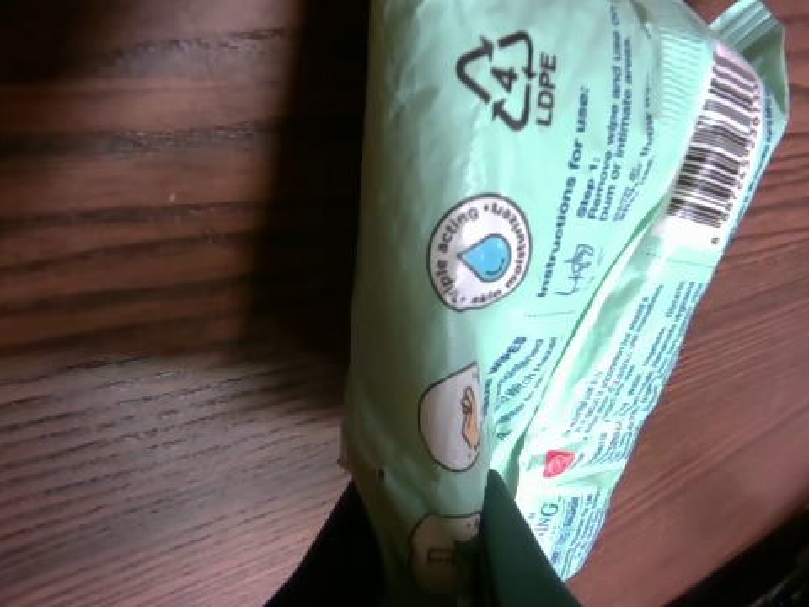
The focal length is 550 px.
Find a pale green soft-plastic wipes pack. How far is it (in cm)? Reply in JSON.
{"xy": [578, 117], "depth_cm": 5.8}
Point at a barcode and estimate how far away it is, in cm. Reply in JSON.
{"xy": [713, 174], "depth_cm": 7.7}
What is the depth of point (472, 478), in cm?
6.3
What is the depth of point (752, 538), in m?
0.420
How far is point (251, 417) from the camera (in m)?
0.102
